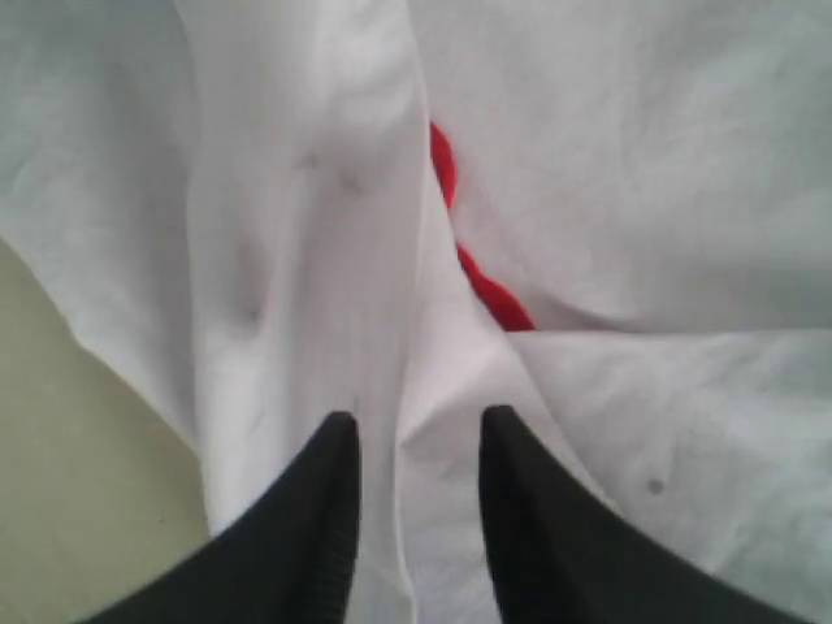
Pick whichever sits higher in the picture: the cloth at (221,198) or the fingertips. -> the cloth at (221,198)
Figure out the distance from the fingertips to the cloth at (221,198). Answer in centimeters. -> 8.9
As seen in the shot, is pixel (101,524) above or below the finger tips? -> below
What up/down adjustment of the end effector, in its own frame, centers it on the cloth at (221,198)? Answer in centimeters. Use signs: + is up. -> 3.4
